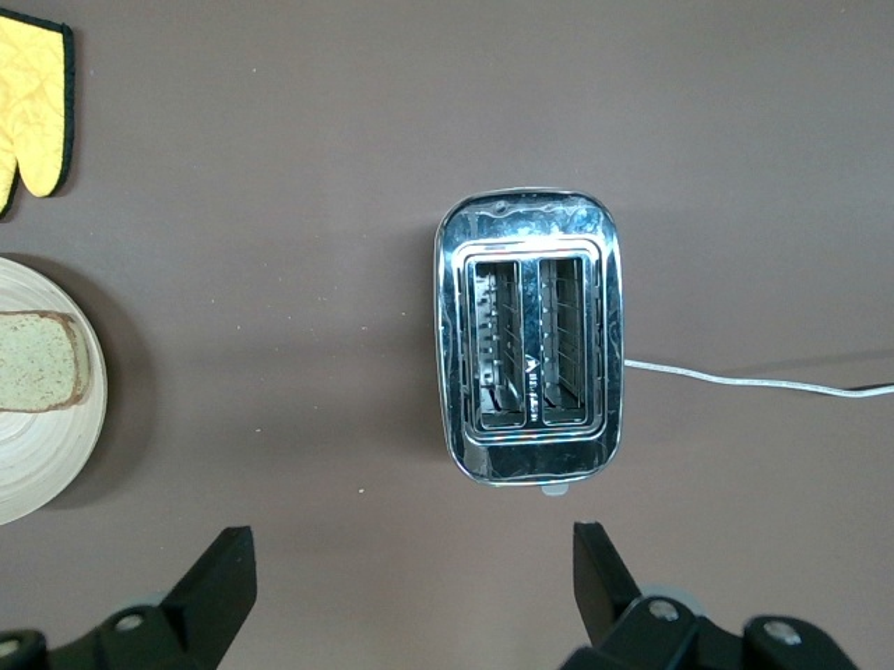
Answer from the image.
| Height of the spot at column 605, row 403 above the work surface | 18 cm |
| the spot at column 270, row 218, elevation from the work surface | 0 cm |
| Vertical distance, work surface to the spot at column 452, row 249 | 18 cm |
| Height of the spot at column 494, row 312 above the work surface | 10 cm |
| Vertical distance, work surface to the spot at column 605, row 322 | 18 cm |
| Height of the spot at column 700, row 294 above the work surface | 0 cm |
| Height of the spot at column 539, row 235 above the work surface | 18 cm |
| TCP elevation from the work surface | 47 cm |
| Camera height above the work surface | 62 cm |
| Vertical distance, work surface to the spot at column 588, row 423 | 18 cm |
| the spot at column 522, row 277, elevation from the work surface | 18 cm |
